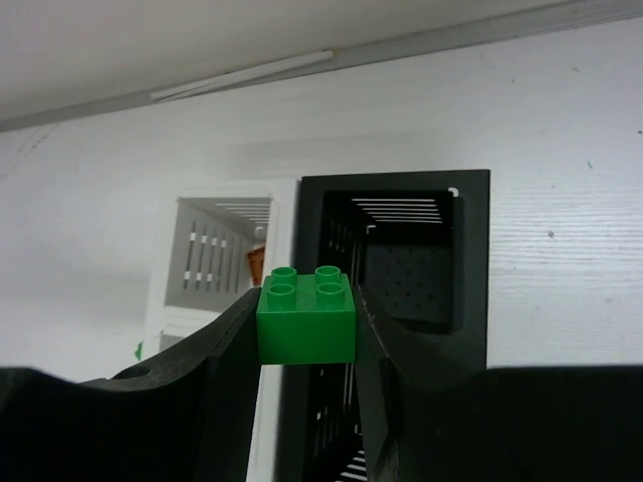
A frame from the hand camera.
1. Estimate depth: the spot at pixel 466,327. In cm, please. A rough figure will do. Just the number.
20
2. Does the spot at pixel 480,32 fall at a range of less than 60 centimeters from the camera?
yes
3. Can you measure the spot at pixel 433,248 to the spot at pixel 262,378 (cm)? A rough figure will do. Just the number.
16
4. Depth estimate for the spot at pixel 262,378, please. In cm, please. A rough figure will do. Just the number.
23
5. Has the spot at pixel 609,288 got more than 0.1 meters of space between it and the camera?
yes
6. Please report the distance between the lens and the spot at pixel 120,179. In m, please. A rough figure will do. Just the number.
0.48
